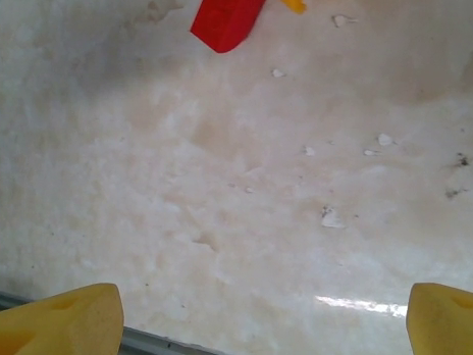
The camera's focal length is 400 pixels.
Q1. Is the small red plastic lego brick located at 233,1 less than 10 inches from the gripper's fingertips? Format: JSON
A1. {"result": true}

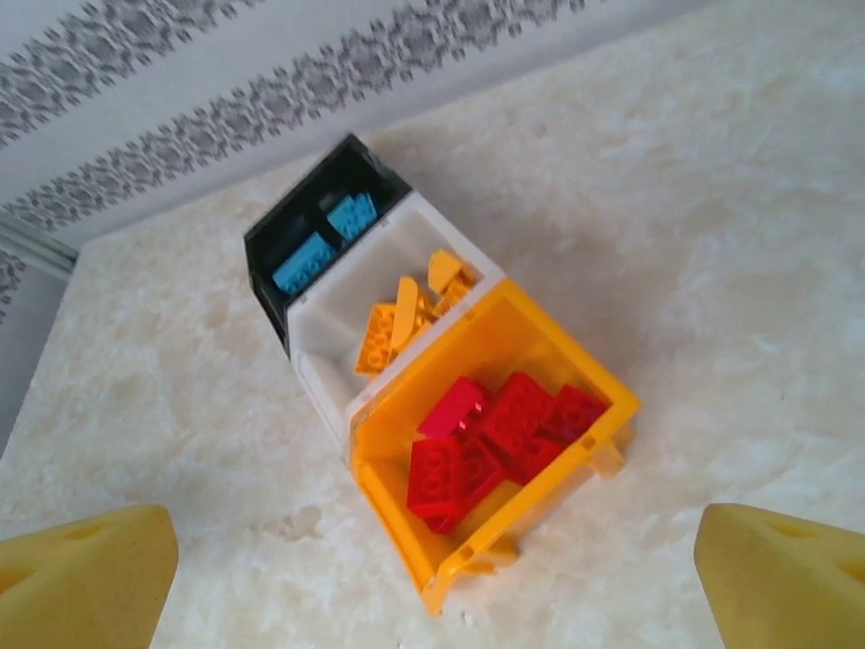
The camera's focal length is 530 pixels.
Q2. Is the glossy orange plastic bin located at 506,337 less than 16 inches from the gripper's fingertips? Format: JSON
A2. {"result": true}

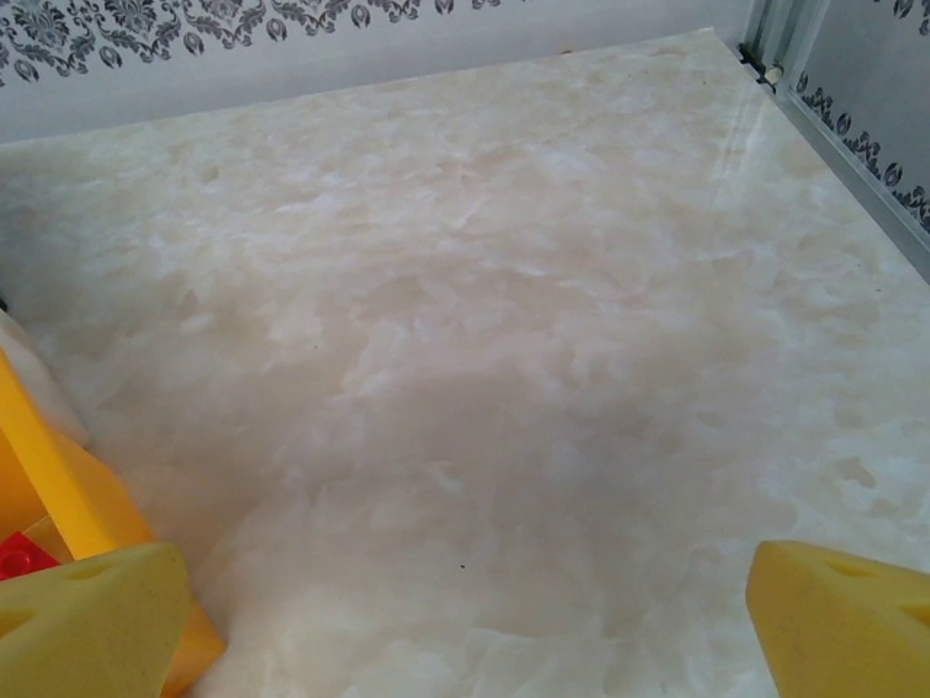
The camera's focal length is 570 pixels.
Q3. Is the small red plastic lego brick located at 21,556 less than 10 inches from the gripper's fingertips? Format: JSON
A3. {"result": true}

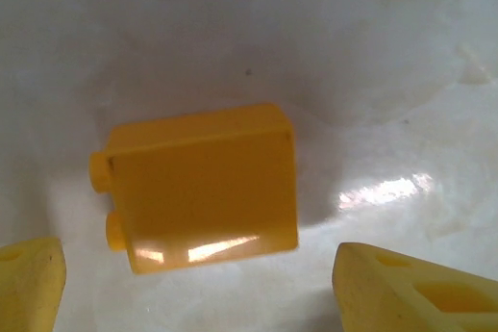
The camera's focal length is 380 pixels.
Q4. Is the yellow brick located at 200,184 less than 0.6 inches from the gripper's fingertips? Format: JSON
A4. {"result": false}

